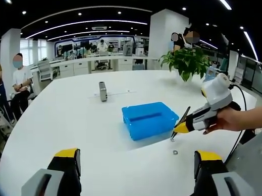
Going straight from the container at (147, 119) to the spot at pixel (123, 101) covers 18 cm.
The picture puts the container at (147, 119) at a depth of 39 cm.
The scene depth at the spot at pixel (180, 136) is 31 cm.
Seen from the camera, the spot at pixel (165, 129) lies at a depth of 33 cm.
